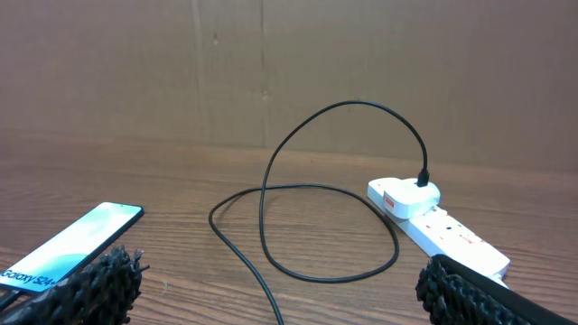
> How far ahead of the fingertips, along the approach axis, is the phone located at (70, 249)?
0.203 metres
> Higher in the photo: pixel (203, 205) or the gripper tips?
Pixel (203, 205)
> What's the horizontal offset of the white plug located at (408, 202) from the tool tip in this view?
Right: 0.153 metres
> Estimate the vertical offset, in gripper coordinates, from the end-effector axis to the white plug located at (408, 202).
Down: 0.130 metres
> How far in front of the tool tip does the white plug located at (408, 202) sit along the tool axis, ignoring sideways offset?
0.244 metres
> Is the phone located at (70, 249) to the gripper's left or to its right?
Left
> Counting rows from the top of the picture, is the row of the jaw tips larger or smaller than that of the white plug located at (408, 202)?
Larger
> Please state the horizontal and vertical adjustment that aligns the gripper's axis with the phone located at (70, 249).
Left: 0.264 metres / down: 0.173 metres
